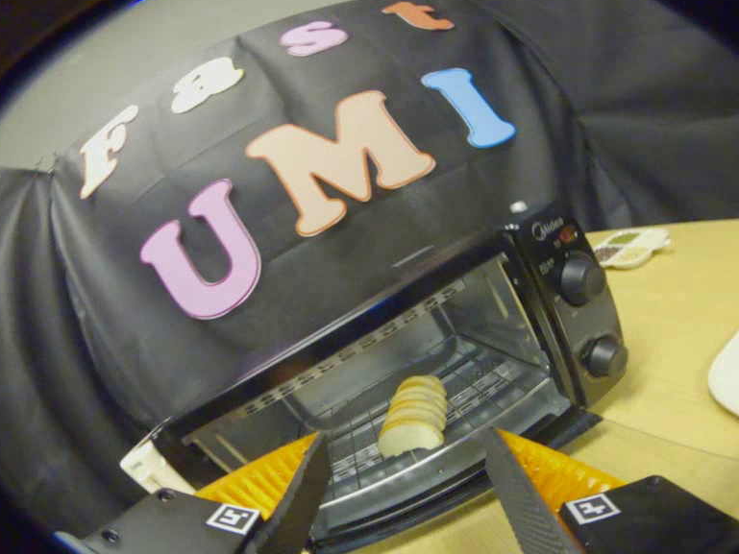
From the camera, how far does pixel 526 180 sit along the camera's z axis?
0.709m

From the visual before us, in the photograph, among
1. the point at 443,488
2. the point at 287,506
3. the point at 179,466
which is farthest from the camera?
the point at 443,488

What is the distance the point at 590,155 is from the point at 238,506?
1135 millimetres

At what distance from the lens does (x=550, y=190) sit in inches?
28.21

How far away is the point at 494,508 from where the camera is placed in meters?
0.165

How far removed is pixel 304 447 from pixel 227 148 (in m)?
0.800

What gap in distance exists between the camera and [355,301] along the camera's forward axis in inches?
27.32

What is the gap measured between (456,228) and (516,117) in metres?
0.439

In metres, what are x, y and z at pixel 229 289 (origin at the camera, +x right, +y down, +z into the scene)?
(-0.328, 0.025, 0.685)

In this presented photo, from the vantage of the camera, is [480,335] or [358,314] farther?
[480,335]

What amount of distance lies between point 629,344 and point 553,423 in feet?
0.587

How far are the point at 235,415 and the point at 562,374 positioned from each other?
23.7cm

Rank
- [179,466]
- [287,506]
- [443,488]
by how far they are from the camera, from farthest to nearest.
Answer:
[443,488] > [179,466] > [287,506]

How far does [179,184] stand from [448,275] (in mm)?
787

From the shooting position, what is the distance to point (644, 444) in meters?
0.136

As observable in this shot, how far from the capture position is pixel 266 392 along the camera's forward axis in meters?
0.168

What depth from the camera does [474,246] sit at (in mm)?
194

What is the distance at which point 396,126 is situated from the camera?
683 mm

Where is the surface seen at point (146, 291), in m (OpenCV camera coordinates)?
(-0.592, 0.020, 0.677)

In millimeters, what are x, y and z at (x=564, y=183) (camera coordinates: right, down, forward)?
(525, -318, 720)

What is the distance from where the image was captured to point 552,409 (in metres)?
0.207

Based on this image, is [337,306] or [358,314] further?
[337,306]

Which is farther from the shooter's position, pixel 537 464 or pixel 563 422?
pixel 563 422
